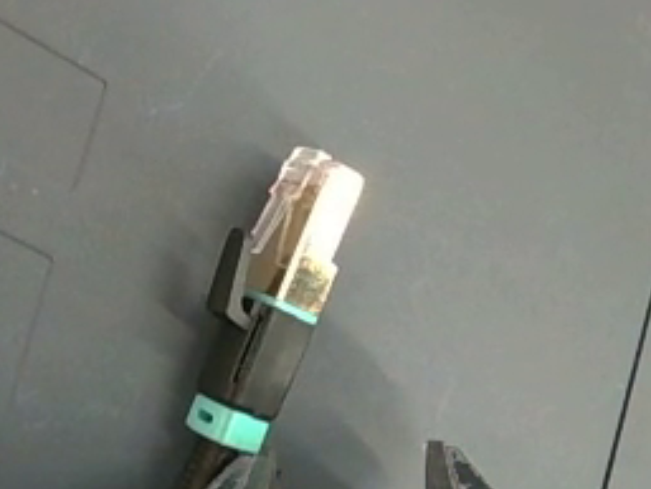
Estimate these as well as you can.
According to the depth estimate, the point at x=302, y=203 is 15 cm from the camera.
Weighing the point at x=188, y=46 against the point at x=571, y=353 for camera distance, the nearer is the point at x=188, y=46.
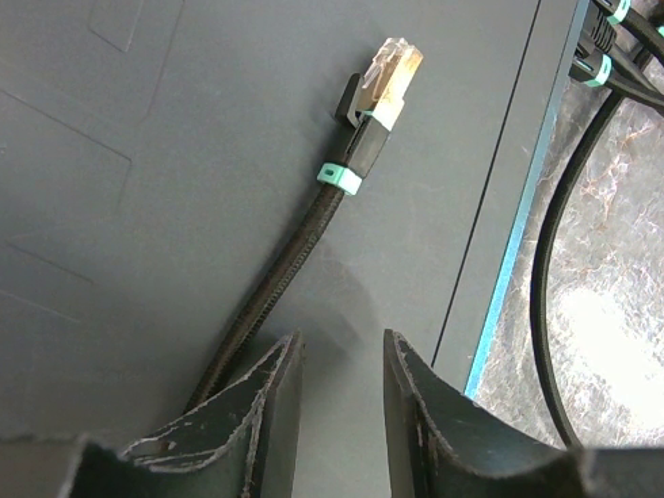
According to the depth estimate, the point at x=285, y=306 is 15 cm from the camera.
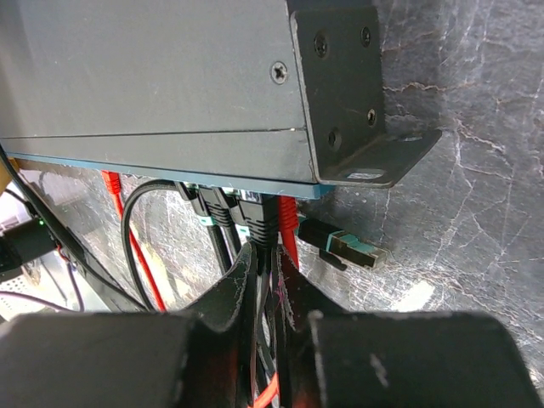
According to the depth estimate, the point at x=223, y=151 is 11 cm from the camera.
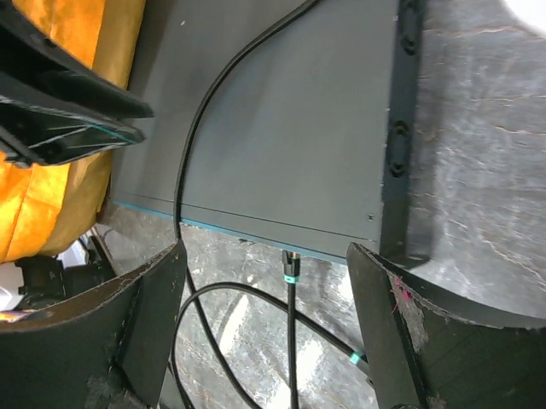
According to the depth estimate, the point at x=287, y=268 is 28 cm from the camera.
